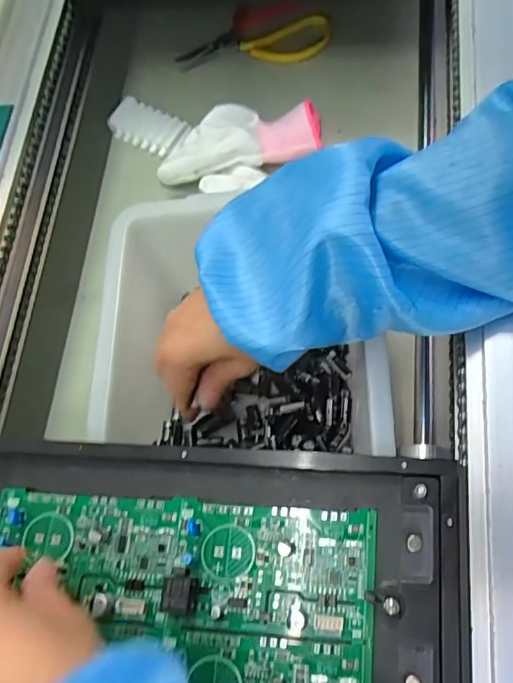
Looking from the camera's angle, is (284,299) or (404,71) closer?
(284,299)

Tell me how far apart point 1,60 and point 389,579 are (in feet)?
1.623

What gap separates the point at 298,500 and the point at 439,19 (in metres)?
0.426

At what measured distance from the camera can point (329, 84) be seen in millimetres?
572

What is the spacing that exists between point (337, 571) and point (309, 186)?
213 mm

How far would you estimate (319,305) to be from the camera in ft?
0.941

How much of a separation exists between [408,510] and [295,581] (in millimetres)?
76

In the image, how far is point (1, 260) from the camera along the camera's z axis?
1.355 feet

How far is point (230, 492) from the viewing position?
306 mm

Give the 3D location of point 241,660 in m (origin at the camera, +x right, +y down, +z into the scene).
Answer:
(-0.007, 0.176, 0.267)

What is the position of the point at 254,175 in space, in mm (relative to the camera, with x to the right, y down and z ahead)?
(2, -145, 492)

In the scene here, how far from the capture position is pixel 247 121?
51.5cm

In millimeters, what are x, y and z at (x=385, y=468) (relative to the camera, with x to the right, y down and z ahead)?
(76, 76, 286)

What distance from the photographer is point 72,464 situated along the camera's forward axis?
1.082ft

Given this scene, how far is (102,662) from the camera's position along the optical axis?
195 millimetres

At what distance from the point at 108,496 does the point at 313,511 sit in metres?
0.126

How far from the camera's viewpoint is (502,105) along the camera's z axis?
29.9 centimetres

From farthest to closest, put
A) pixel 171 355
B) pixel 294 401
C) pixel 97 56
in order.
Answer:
pixel 97 56
pixel 294 401
pixel 171 355

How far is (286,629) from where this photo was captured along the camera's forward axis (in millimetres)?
268

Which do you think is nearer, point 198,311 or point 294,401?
point 198,311

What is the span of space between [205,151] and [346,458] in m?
0.335

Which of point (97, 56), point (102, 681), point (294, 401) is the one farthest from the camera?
point (97, 56)

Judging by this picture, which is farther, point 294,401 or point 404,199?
point 294,401
